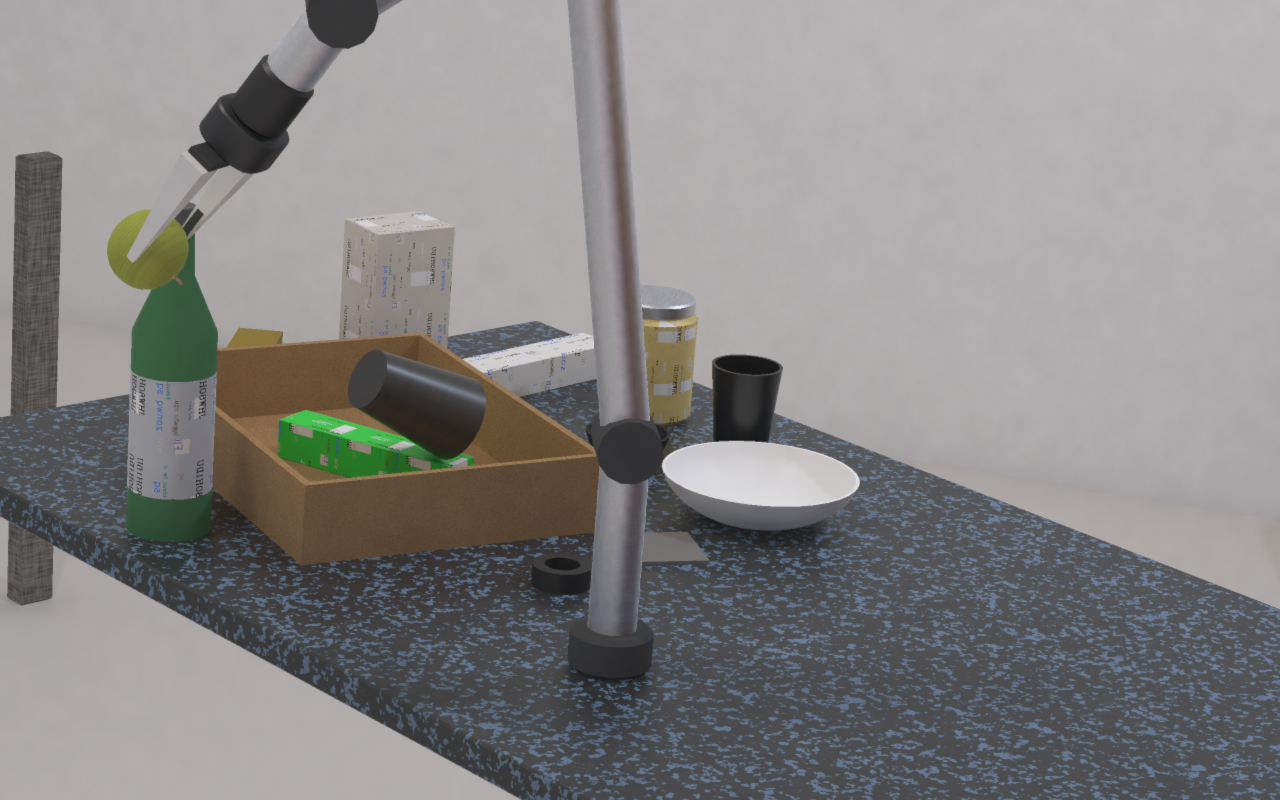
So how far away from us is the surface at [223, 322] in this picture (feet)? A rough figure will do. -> 21
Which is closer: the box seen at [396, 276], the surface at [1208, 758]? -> surface at [1208, 758]
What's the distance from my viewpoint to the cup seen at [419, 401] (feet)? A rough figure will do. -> 10
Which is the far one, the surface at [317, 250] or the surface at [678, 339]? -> surface at [317, 250]
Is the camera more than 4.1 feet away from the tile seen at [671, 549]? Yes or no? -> Yes
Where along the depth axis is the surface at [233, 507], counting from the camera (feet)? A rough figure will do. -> 10
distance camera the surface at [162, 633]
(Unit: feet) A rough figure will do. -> 17
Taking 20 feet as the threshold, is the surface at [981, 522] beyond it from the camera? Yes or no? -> No
